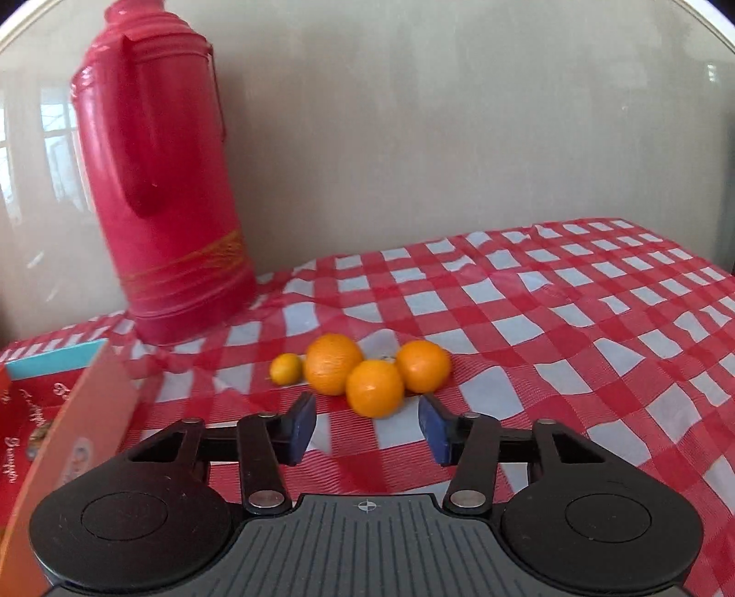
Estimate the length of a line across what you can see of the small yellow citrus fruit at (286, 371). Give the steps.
Actual span: about 2.2 cm
Endpoints: (286, 353), (286, 386)
Apparent span = 386 - 353 = 33 px
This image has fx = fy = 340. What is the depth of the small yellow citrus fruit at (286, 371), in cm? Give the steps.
Distance from the camera = focal length * actual span / apparent span = 340 * 2.2 / 33 = 22.7 cm
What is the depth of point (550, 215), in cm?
44.6
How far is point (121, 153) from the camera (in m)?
0.190
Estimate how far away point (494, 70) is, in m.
0.338
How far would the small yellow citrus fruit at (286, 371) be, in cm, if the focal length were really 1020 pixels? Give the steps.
Distance from the camera = focal length * actual span / apparent span = 1020 * 2.2 / 33 = 68.0 cm
